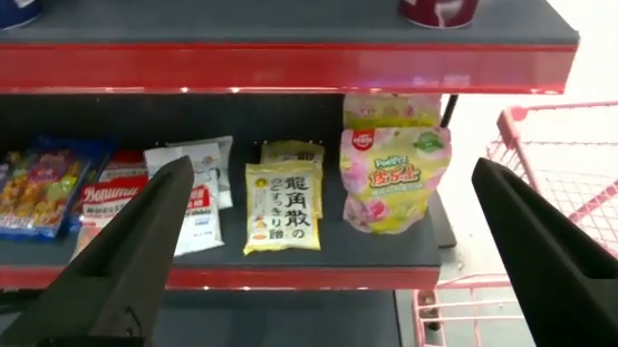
How far away from the viewer does the point at <286, 80> sit?
Roughly 310 millimeters.
What's the distance to the point at <594, 83> from the camera position?
Roughly 1625 millimeters.
How far off is the point at <460, 287> from whoever took this picture?
Roughly 1005 millimeters.
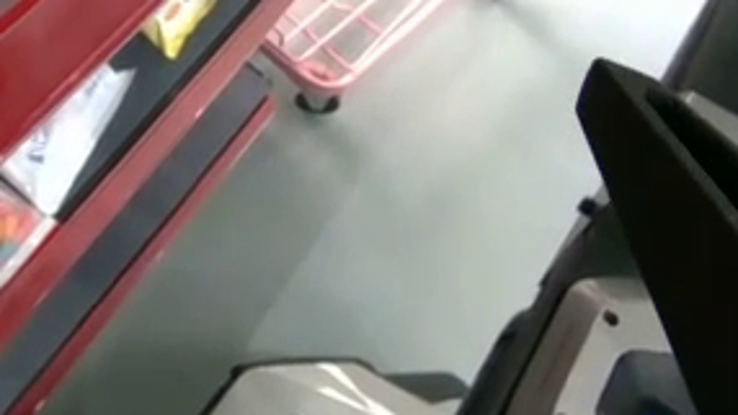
How far away from the viewer does the point at <393, 220> sit?
Roughly 1361 millimeters.
What's the distance to the point at <73, 405> from the camera position?
Roughly 1028 millimeters.
How far off is the point at <19, 282> from whoever took this picture?
Roughly 569 millimeters.
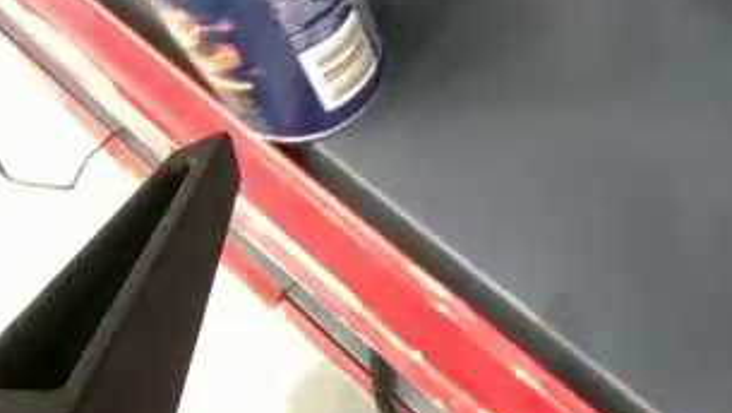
How far away from the viewer does the point at <248, 351> sit?
Roughly 1263 millimeters.
What's the distance to the point at <390, 82> from the camera position?
Roughly 288 millimeters.
How far off is the point at <303, 162> from whoever took this picture?
Roughly 287 millimeters.
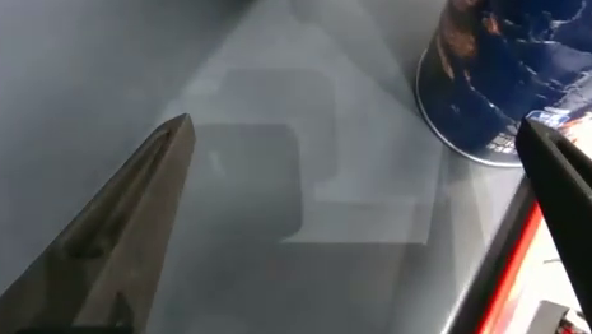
How far away from the viewer does the point at <559, 36> sit?
Roughly 92 millimeters.
What's the distance to the point at <15, 172> from the camera position?
Roughly 179 millimeters.
How far off is the point at <65, 69> from whoever took this picture?
Roughly 194 millimeters.
